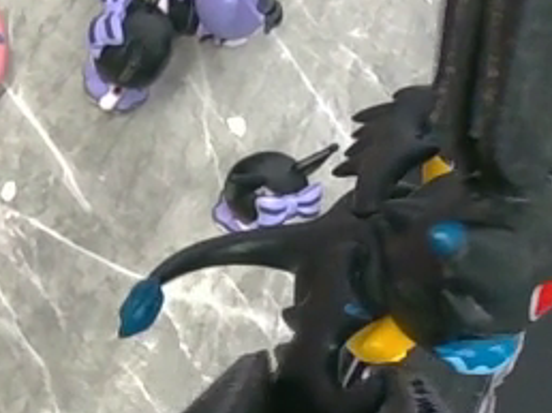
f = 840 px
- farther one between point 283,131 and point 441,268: Point 283,131.
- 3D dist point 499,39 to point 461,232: 0.030 m.
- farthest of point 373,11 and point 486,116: Point 373,11.
